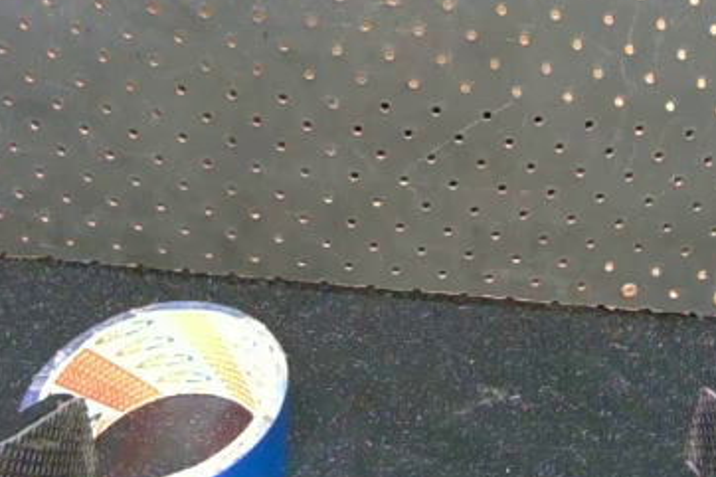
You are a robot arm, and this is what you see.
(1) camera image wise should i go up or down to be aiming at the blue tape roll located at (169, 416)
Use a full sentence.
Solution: To line up on the blue tape roll located at (169, 416), the camera view shows the gripper should go down.
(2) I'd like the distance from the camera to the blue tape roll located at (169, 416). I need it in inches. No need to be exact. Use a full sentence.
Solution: The distance between the camera and the blue tape roll located at (169, 416) comes out to 11 inches.
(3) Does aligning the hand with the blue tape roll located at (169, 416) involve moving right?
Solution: No
